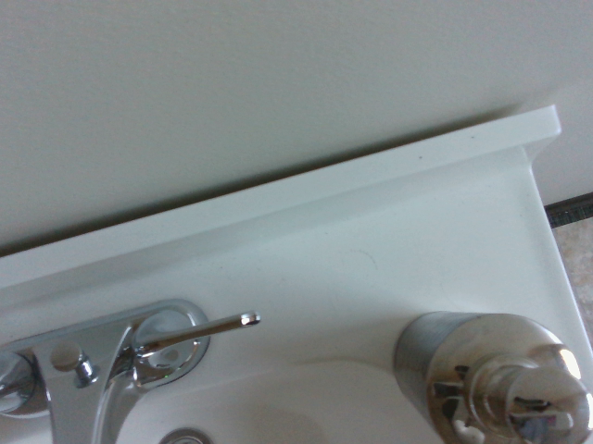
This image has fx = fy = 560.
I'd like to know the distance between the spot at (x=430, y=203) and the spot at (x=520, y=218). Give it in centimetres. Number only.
6.2
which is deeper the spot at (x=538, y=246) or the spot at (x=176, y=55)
spot at (x=538, y=246)
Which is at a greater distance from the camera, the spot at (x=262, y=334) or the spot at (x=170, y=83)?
spot at (x=262, y=334)
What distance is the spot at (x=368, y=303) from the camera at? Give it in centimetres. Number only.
38.2
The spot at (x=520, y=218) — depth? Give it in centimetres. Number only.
38.9
